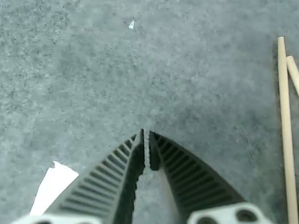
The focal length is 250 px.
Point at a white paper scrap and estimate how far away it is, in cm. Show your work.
Position in the image: (53, 183)
Edge pixels: (33, 203), (67, 166)
Size in pixels = sqrt((67 - 33)^2 + (203 - 166)^2) = 50 px
Actual size ≈ 3.2 cm
Distance from the camera = focal length * actual size / size in pixels = 250 * 3.2 / 50 = 16.0 cm
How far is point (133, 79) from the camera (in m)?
0.18
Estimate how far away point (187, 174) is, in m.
0.10
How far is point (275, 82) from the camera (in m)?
0.18
